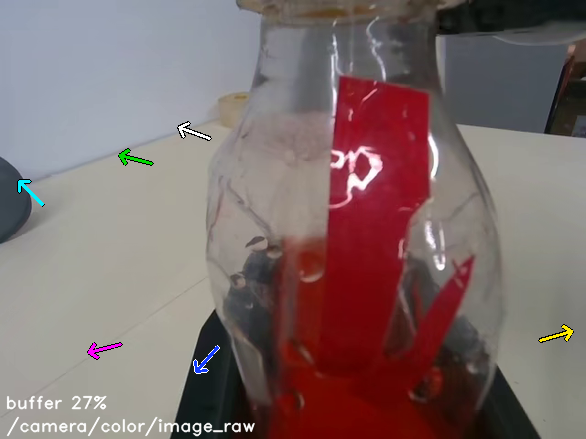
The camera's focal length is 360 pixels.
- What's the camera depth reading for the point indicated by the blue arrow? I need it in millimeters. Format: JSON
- {"value_mm": 63}
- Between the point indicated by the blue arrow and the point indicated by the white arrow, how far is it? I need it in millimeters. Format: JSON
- {"value_mm": 738}
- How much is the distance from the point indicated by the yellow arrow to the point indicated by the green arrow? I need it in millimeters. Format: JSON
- {"value_mm": 658}
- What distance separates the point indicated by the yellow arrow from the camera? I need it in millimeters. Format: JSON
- {"value_mm": 239}
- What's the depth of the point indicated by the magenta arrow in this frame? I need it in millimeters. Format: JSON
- {"value_mm": 251}
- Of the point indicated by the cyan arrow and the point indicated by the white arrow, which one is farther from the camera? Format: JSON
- {"value": "point indicated by the white arrow"}
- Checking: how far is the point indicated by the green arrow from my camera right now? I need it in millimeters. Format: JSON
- {"value_mm": 633}
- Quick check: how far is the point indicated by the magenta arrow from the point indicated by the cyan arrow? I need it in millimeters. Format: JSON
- {"value_mm": 266}
